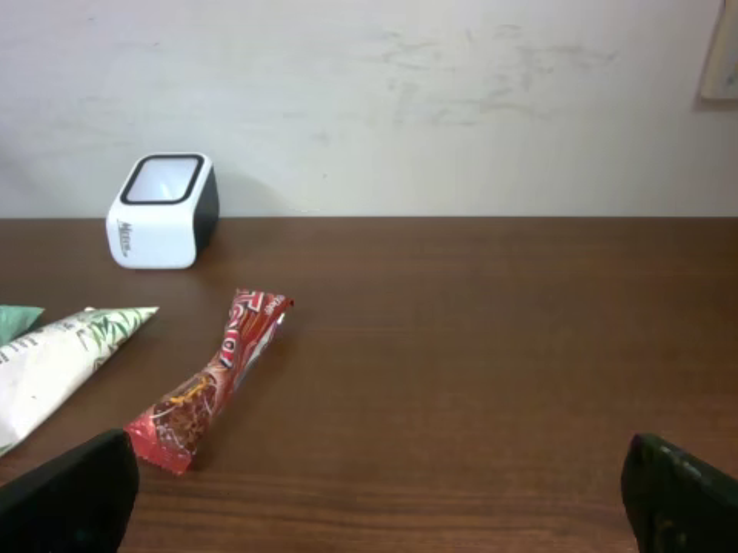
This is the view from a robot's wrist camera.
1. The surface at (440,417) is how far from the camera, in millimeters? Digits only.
341
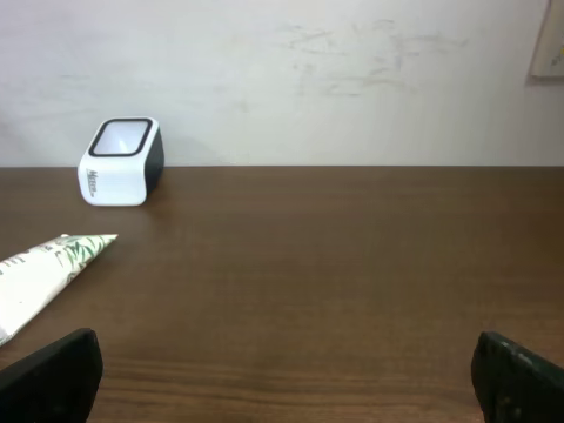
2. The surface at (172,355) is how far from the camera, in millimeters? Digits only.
308
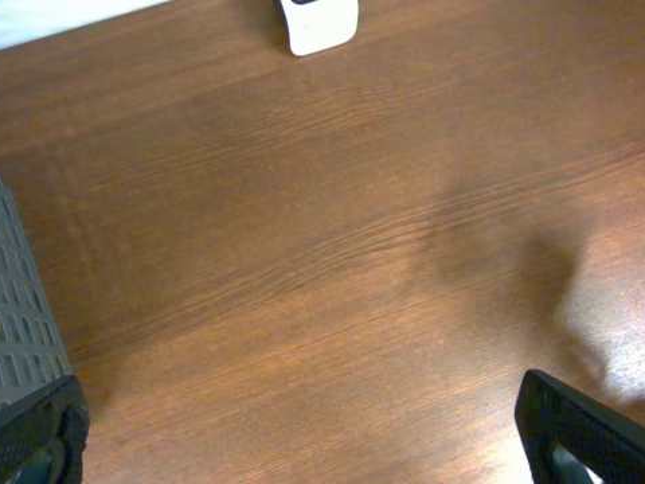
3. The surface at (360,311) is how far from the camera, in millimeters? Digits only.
502
